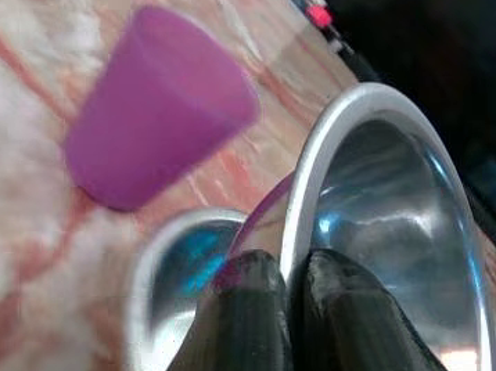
<question>Taking x to grow rightward, would the offset dx = x_centre - x_object for the purple cup be positive or negative?</question>
<answer>positive</answer>
<question>Looking at a transparency of this image from the side where it reads correctly, is the purple cup to the right or left?</question>
<answer>left</answer>
